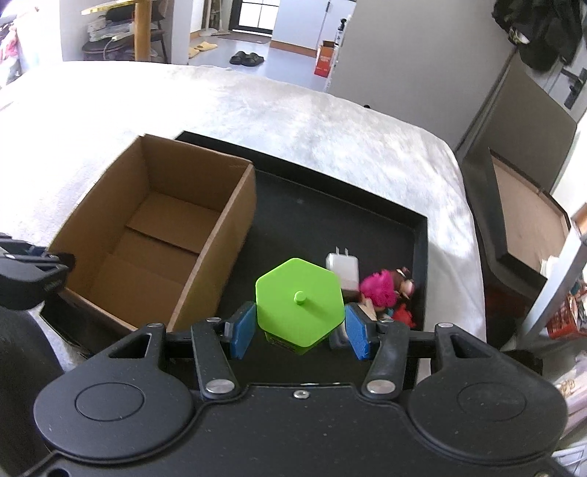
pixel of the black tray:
(420, 234)
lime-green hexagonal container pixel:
(300, 301)
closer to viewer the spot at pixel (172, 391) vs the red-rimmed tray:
Not in this picture.
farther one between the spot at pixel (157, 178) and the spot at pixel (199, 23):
spot at pixel (199, 23)
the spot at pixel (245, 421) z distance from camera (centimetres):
5
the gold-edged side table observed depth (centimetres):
Not in view.
